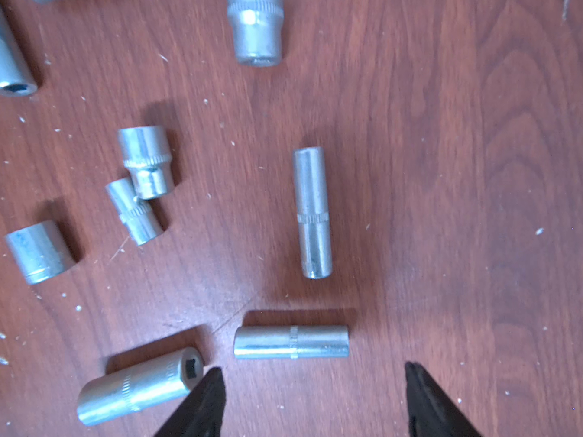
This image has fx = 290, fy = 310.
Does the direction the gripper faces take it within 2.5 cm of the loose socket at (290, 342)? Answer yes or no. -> Yes
